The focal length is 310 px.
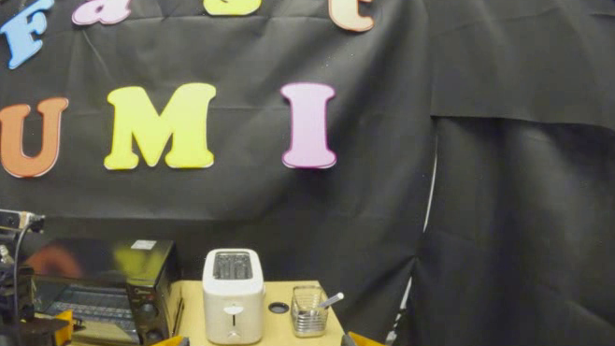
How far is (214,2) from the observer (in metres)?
0.849

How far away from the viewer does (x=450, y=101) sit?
2.938ft

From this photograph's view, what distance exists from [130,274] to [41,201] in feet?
2.204

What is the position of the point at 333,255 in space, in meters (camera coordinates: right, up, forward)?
(0.093, -0.314, 0.976)

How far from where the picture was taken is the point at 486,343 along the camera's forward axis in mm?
615

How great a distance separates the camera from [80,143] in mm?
768

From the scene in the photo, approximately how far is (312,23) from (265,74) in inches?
11.09

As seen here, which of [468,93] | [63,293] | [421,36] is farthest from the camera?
[421,36]

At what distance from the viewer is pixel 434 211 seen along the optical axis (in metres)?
0.989

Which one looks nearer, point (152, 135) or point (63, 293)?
point (63, 293)

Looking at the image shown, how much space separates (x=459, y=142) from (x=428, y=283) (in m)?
0.567

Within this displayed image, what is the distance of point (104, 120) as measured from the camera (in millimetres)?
787

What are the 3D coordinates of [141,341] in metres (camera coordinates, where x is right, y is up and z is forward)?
(-0.319, -0.368, 0.425)

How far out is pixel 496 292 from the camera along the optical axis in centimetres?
65.0

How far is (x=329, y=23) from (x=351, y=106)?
0.358 m

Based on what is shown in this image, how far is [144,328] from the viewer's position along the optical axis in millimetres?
423

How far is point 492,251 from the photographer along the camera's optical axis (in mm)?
708

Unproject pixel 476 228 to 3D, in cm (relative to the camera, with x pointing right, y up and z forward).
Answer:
(52.1, -16.0, 78.5)

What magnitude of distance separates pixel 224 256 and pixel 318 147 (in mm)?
484

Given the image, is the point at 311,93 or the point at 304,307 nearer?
the point at 304,307

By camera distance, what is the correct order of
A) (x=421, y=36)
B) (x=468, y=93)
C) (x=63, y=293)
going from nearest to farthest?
(x=63, y=293) < (x=468, y=93) < (x=421, y=36)

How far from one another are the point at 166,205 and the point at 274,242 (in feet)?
1.228

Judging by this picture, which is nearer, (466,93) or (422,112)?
(466,93)
